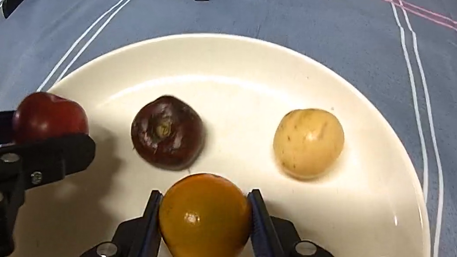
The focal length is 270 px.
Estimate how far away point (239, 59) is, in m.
0.177
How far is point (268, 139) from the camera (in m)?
0.163
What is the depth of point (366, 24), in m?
0.212
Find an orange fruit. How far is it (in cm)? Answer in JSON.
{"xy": [204, 223], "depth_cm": 9.5}
